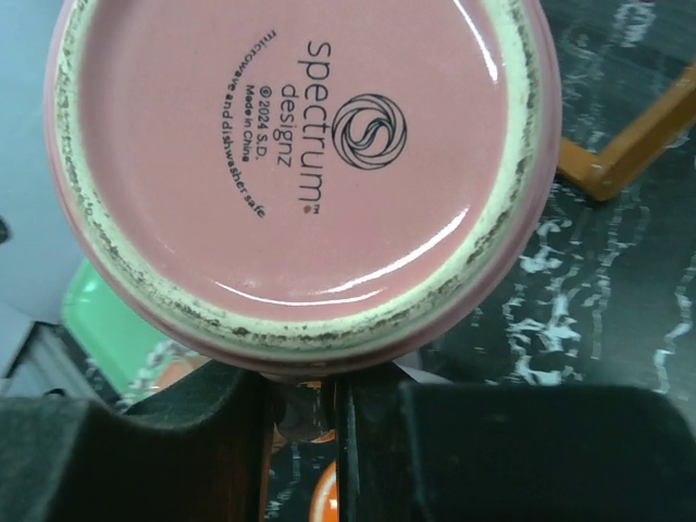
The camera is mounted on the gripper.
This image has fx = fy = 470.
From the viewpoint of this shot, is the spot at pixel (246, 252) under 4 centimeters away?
No.
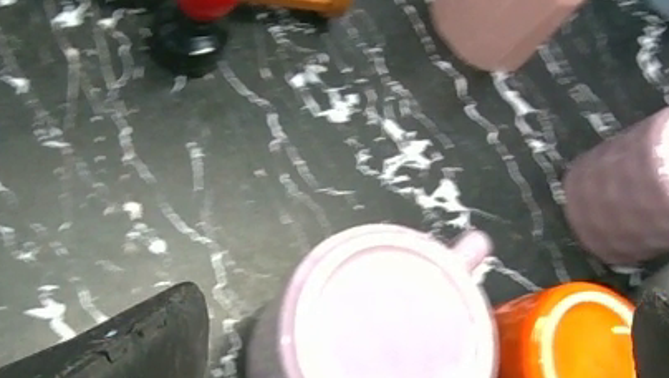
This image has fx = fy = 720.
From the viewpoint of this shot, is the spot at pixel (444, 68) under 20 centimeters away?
No.
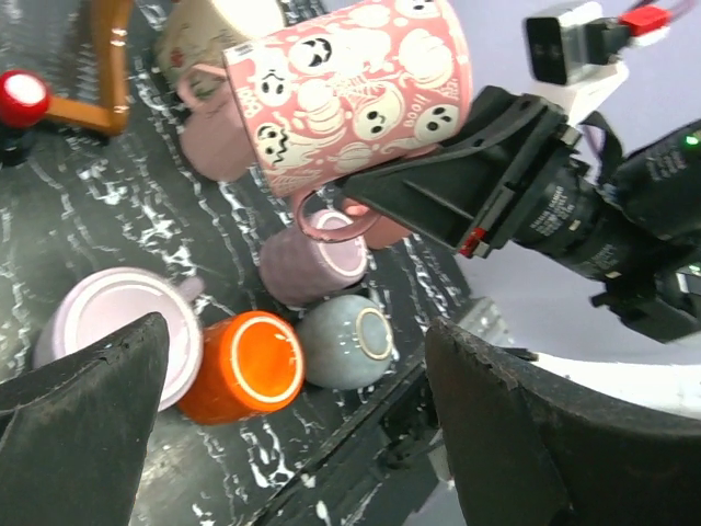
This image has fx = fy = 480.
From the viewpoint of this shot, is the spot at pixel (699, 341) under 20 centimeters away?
No.
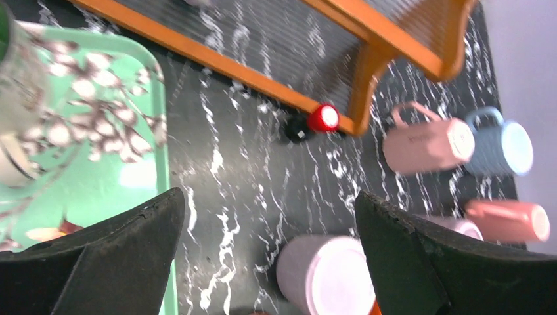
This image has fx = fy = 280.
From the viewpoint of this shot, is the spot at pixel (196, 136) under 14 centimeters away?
No.
